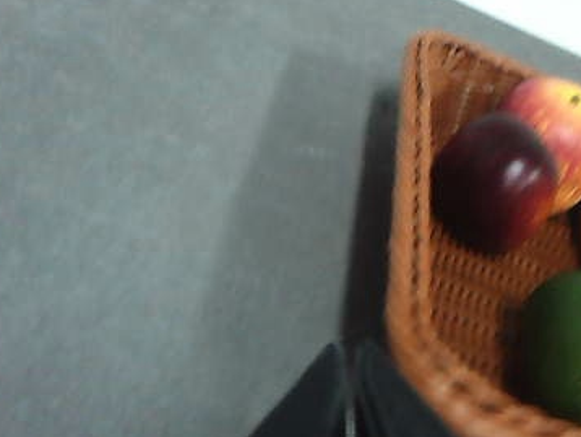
the brown wicker basket located at (x=469, y=413) depth estimate (centimeters): 22.5
the spot at pixel (x=443, y=377)/the spot at pixel (x=200, y=229) closer to camera: spot at pixel (x=443, y=377)
depth at the dark red-purple fruit located at (x=495, y=179) (centimeters): 34.4
the spot at pixel (x=15, y=367) depth (from camera) (centimeters): 24.9
straight-line distance the spot at pixel (x=262, y=249) to the dark red-purple fruit located at (x=495, y=179) (centimeters): 11.5
